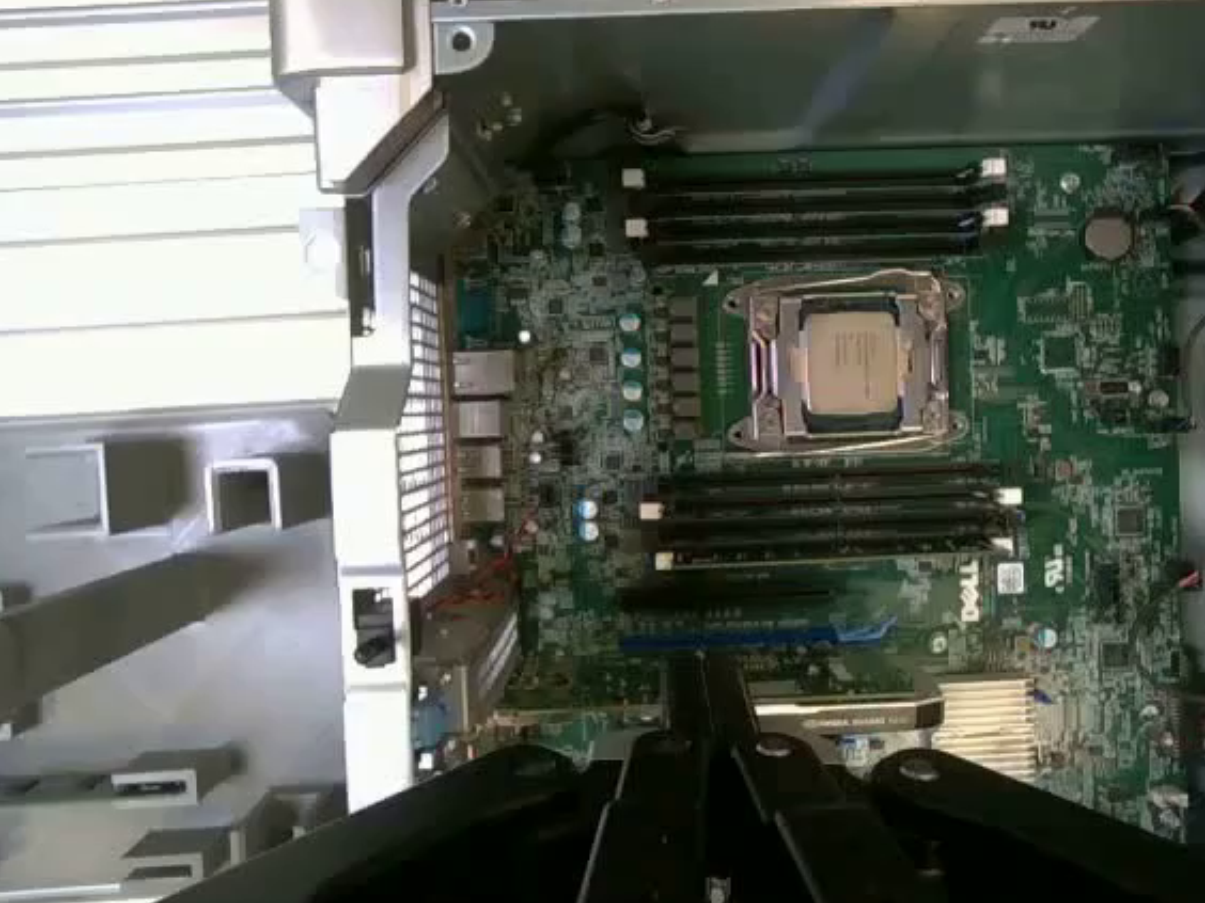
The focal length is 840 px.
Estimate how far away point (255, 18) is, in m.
0.377
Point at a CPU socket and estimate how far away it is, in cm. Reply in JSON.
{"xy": [847, 351], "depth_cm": 35.0}
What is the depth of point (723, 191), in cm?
35.4
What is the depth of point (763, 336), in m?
0.355
